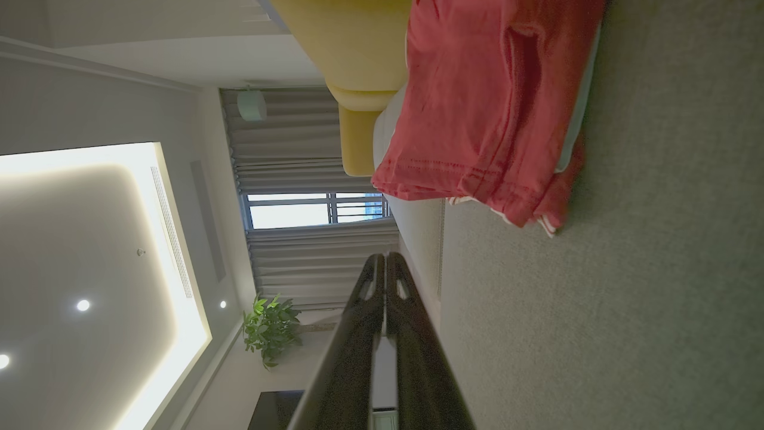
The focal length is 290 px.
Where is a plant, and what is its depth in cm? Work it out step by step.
Location: (271, 321)
Edge pixels: (271, 300), (273, 366)
Apparent span = √((273 − 271)² + (366 − 300)²) = 66 px
Actual span ≈ 74.5 cm
Distance = focal length × actual span ÷ apparent span = 290 × 74.5 ÷ 66 = 327.3 cm
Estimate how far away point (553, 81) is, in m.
0.129
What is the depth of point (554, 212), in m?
0.141
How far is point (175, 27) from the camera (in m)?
1.481
